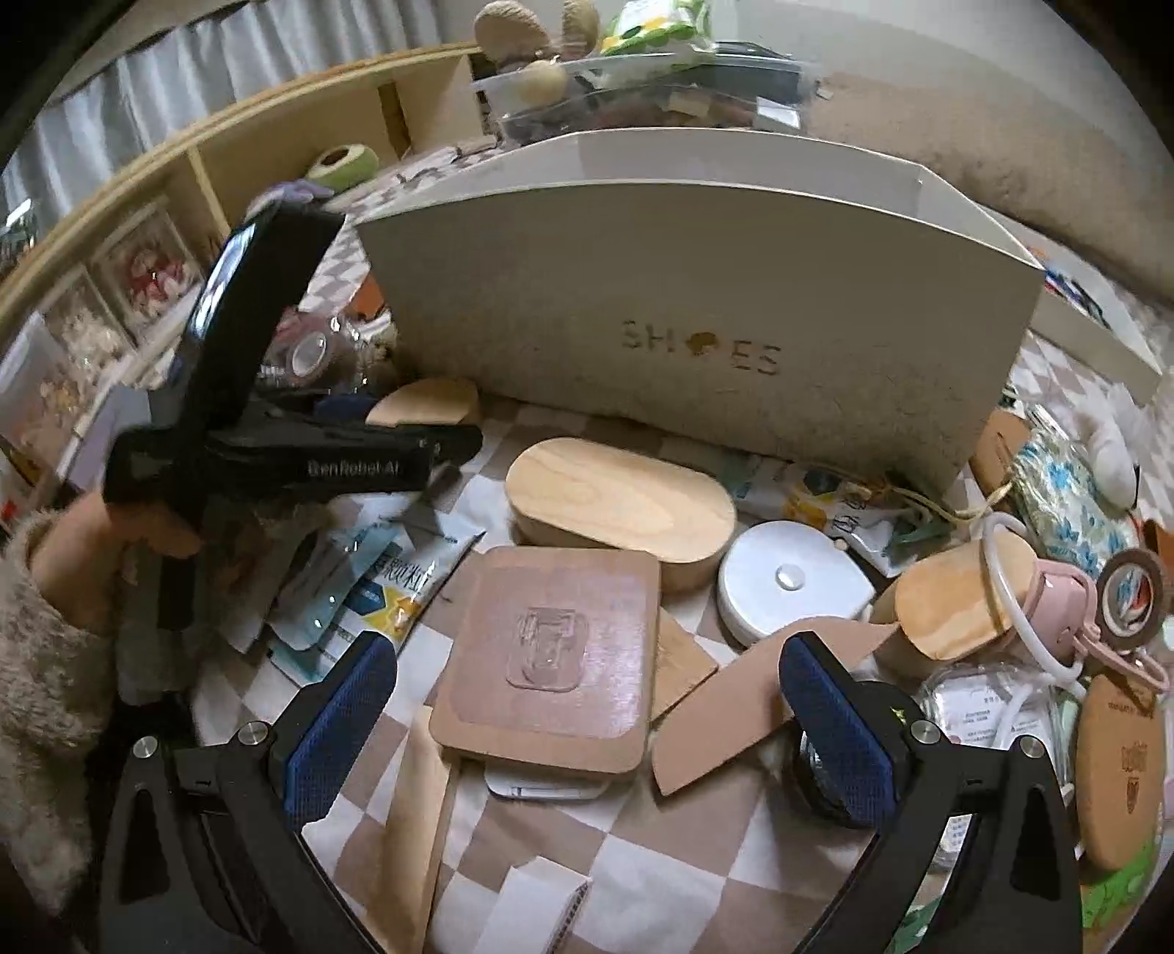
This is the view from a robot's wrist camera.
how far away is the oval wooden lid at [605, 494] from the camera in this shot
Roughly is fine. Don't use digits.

Seventeen centimetres

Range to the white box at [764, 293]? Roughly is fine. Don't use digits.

Thirteen centimetres

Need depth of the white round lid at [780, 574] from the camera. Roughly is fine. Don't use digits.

Fifteen centimetres

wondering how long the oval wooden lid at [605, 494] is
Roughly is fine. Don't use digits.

Nine centimetres

